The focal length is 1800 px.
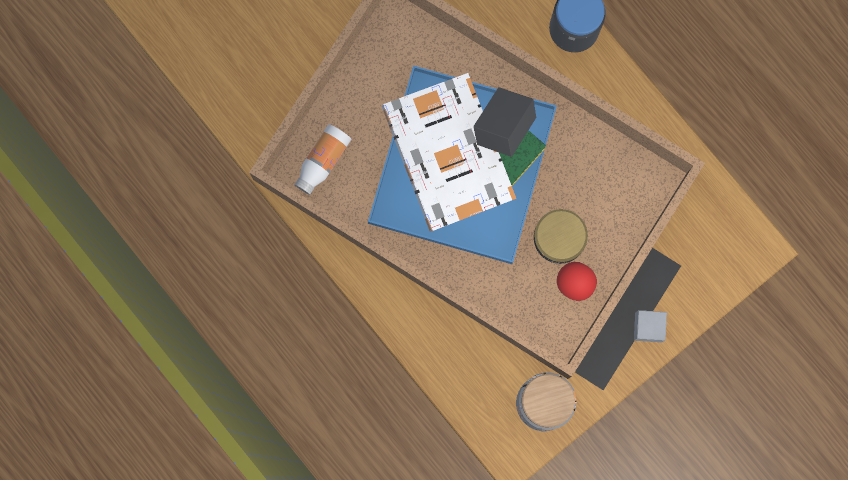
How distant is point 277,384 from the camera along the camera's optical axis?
3666 millimetres

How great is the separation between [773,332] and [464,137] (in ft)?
3.687

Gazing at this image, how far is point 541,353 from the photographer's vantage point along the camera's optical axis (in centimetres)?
280.3

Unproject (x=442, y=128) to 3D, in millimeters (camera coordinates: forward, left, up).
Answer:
(2833, -29, 176)

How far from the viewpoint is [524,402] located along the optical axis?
275.8 cm

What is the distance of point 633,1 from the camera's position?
3.775 m

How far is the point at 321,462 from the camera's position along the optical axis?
3645mm

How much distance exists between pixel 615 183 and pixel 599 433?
2.917 ft

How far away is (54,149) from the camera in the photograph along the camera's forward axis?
3.727 meters

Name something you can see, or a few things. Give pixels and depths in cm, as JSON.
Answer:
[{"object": "book", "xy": [447, 152], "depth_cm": 283.3}]

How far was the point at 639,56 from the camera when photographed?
12.334ft

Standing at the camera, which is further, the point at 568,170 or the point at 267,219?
the point at 267,219

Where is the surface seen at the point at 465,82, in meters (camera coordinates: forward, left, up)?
(2.845, -0.066, 0.249)

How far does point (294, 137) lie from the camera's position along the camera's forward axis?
2.919 metres

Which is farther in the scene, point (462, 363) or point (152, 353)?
point (462, 363)

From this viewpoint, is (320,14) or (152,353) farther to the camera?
(320,14)

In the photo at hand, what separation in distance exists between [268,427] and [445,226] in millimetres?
742

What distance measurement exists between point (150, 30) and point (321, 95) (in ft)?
0.989
